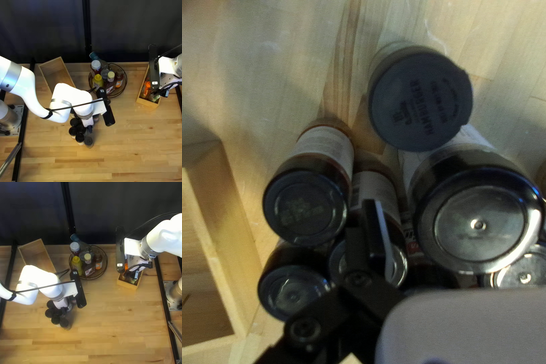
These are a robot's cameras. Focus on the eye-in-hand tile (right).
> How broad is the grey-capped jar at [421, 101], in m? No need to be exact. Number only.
0.04
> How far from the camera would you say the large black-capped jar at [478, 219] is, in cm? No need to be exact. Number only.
15
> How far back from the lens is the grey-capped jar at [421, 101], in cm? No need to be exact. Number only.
15
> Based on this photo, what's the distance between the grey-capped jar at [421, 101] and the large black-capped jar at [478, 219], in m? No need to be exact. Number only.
0.05
